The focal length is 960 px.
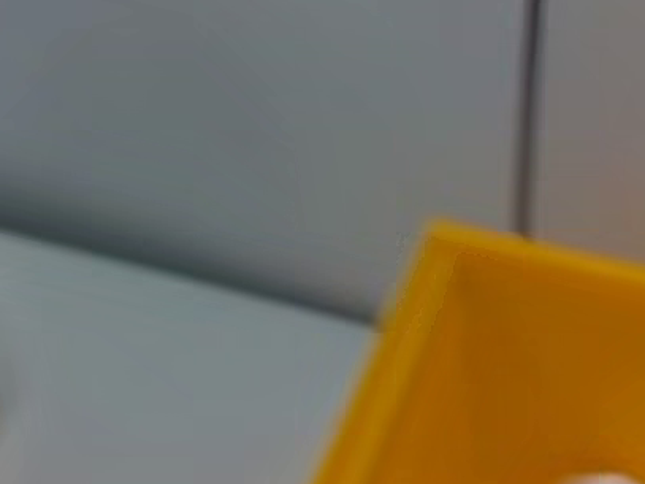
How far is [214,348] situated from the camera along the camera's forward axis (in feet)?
1.519

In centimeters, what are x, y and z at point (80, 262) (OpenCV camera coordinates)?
(-12.5, 1.1, 49.3)

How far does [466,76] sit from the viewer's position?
401 mm

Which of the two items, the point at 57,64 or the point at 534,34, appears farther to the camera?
the point at 57,64

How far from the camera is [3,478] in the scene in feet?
1.322

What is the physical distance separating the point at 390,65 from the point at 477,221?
91mm

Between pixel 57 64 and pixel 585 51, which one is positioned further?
pixel 57 64

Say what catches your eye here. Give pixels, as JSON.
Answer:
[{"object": "trash can wall", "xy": [422, 462]}]

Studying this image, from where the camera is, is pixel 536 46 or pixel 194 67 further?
pixel 194 67

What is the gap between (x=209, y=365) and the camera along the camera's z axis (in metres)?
0.455

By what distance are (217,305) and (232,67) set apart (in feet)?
0.398

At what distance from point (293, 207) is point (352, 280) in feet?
0.171

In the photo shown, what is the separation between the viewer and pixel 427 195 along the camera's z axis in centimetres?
45.2

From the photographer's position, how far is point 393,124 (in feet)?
1.410

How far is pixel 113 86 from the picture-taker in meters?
0.473

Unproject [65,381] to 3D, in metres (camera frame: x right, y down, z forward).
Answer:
(-0.115, 0.062, 0.432)

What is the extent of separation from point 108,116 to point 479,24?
203 millimetres

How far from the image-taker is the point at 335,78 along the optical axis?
423mm
